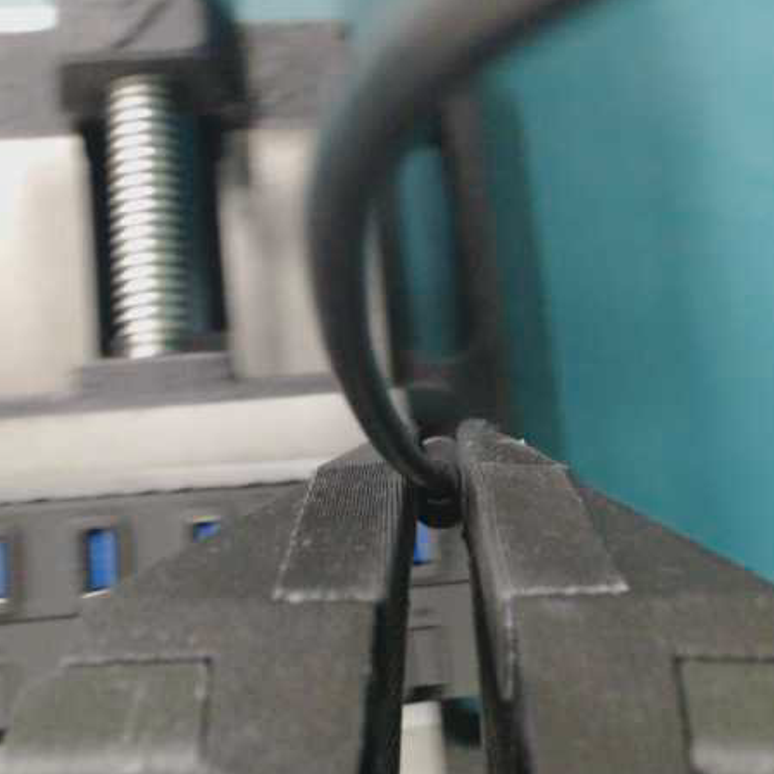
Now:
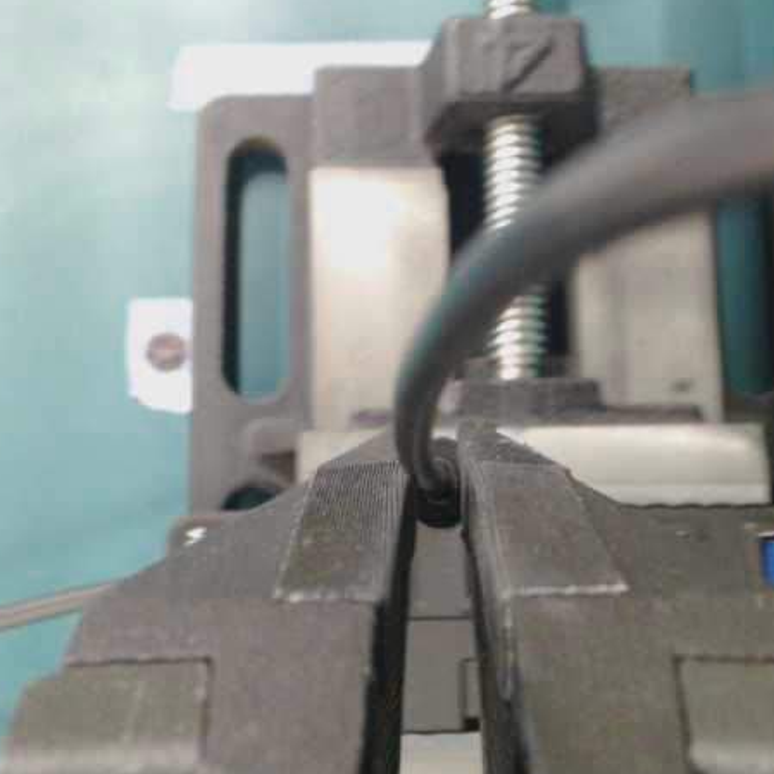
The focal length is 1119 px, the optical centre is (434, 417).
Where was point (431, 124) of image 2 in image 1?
[60, 92]
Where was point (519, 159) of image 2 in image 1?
[148, 122]
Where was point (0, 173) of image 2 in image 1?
out of view
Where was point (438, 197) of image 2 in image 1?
[72, 168]
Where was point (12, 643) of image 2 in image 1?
out of view
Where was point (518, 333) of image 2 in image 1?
[152, 307]
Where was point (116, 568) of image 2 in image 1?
out of view
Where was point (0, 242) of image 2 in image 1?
out of view
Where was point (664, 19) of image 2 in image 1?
out of view
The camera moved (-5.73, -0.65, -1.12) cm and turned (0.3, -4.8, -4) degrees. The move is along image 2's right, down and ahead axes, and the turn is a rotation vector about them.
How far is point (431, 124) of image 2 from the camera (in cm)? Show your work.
Match in image 1: (60, 92)
Lens distortion: small
Corrected for the turn = (60, 92) rotated by (-0.3, 4.8, 4) degrees = (185, 84)
Shift in x = 185 - 431 = -246 px
Pixels from centre = 185 - 434 = -249 px
Depth = (focal length × move right - pixels from centre × move ahead) / shift = (1119 × (-5.73) - (-249) × (-1.12)) / (-246) = (-6411.87 - 278.88) / (-246) = -6690.75 / (-246) = 27.2 cm
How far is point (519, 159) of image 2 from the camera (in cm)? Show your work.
Match in image 1: (148, 122)
Lens distortion: small
Corrected for the turn = (148, 122) rotated by (-0.3, 4.8, 4) degrees = (267, 118)
Shift in x = 267 - 519 = -252 px
Pixels from centre = 267 - 434 = -167 px
Depth = (focal length × move right - pixels from centre × move ahead) / shift = (1119 × (-5.73) - (-167) × (-1.12)) / (-252) = (-6411.87 - 187.04) / (-252) = -6598.91 / (-252) = 26.2 cm
